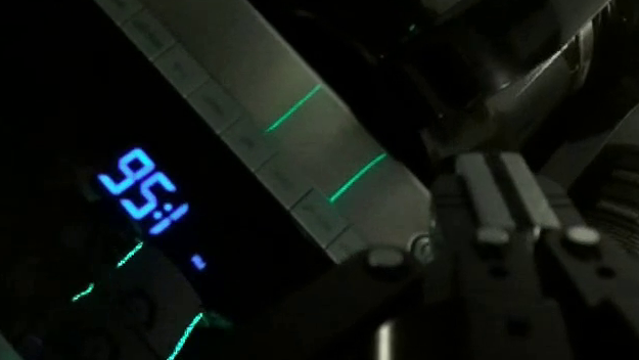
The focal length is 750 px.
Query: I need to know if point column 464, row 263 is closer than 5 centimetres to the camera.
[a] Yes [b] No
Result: b
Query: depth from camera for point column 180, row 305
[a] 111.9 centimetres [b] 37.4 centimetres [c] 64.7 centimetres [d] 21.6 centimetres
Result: d
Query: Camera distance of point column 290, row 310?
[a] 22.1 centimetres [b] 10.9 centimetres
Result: b
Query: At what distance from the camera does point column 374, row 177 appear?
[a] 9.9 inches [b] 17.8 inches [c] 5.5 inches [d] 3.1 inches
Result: a
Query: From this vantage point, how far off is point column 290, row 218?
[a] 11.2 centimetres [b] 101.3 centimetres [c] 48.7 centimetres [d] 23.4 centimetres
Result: d
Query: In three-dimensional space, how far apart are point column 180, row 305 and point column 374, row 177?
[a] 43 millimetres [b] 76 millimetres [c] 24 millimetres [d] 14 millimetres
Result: b
